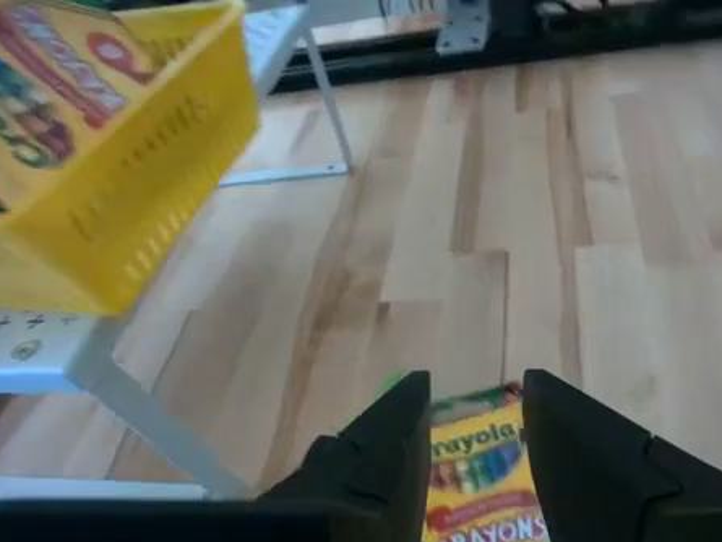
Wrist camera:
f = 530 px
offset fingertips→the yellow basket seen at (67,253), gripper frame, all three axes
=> 5.1 inches to the left, 0.4 inches up, 2.6 inches forward
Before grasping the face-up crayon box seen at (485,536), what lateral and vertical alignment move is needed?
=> 0.5 inches to the right, 4.9 inches down
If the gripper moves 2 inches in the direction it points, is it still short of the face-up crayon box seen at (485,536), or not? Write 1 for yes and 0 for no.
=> 1
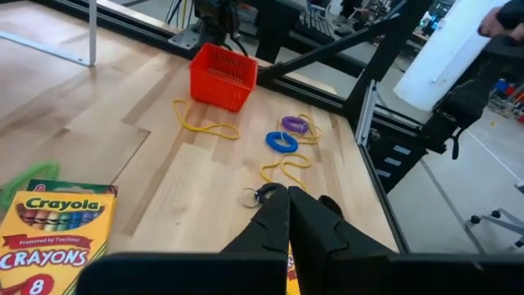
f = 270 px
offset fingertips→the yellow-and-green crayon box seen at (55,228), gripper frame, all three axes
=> 7.0 inches to the left, 2.9 inches down, 3.1 inches forward
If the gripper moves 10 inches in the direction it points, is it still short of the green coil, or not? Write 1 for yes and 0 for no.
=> 0
